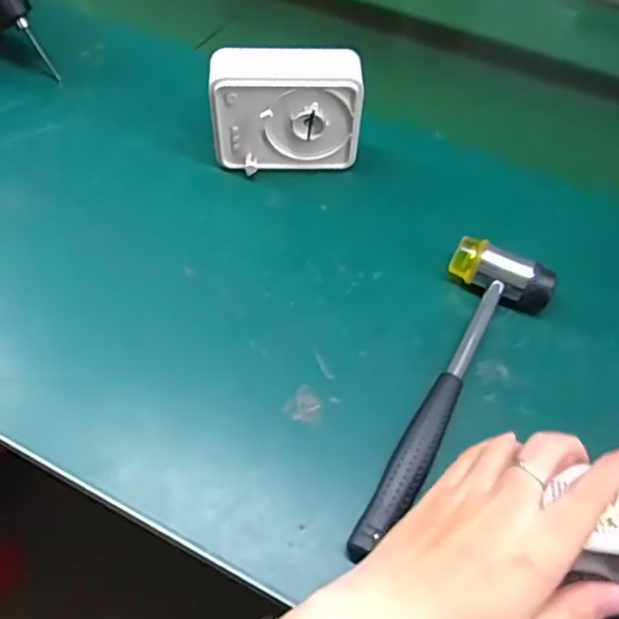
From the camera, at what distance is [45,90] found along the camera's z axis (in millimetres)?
617

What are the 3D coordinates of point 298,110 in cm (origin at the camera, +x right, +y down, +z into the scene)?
(-0.9, -16.6, 50.6)

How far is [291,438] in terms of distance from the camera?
0.405 m

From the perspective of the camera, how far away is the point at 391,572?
27.1 centimetres

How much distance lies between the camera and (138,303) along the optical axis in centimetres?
47.3

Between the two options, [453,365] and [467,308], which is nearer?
[453,365]

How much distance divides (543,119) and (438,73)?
0.242 metres

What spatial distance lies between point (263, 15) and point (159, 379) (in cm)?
96.8

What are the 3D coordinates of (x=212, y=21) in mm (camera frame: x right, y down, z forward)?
(-193, -573, 1212)

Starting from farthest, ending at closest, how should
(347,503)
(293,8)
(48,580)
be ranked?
(293,8) → (48,580) → (347,503)

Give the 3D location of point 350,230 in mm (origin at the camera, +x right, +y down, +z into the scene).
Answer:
(35, -68, 522)

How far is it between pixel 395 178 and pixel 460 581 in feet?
1.267

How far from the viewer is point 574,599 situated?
269 millimetres

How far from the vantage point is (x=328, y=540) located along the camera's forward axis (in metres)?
0.363

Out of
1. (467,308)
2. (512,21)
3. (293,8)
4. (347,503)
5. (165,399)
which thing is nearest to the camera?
(347,503)

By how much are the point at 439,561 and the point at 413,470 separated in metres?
0.110

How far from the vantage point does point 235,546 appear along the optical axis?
367 mm

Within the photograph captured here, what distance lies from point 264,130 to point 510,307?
25.2cm

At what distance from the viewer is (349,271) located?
0.492 metres

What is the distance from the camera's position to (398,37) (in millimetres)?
1067

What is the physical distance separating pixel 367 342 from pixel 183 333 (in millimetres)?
138

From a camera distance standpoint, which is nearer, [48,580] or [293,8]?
[48,580]

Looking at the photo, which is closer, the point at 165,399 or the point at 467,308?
the point at 165,399
